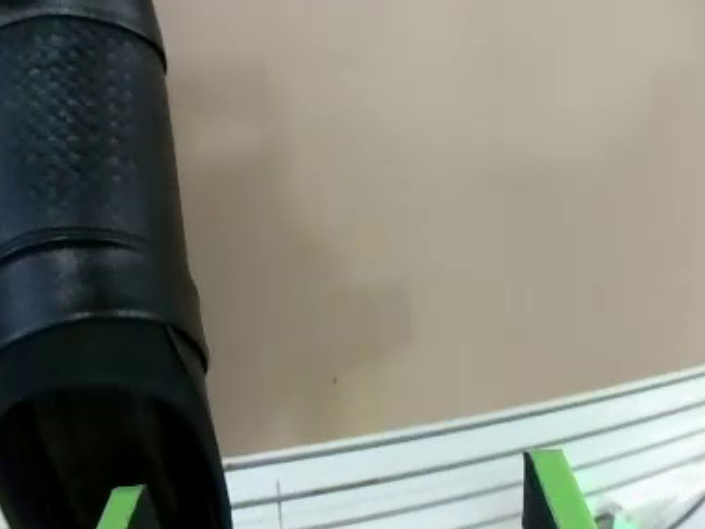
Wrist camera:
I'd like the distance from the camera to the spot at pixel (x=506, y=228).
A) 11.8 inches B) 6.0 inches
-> A
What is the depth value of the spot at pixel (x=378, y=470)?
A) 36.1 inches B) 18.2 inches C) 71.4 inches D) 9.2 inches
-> B
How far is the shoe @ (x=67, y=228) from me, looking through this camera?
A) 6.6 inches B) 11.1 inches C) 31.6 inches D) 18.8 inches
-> A
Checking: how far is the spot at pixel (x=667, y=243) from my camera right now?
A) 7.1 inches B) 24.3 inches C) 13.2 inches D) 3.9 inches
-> C
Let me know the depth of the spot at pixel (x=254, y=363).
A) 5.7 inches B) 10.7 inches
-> B
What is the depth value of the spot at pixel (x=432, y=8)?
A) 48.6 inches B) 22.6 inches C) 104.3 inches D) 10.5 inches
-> D
